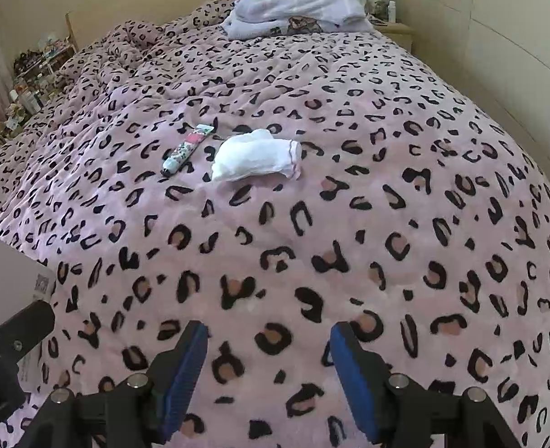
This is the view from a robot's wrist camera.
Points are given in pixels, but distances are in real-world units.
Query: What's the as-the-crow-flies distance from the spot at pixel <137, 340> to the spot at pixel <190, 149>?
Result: about 29.2 centimeters
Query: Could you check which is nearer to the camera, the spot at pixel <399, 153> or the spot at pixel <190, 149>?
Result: the spot at pixel <399, 153>
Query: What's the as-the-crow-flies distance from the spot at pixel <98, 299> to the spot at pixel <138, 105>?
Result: about 45.1 centimeters
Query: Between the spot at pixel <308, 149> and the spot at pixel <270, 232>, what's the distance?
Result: about 14.2 centimeters
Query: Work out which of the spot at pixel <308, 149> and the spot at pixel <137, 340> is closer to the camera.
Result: the spot at pixel <137, 340>
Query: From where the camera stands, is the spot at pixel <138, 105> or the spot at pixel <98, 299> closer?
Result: the spot at pixel <98, 299>
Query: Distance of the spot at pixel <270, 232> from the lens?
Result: about 31.8 centimeters
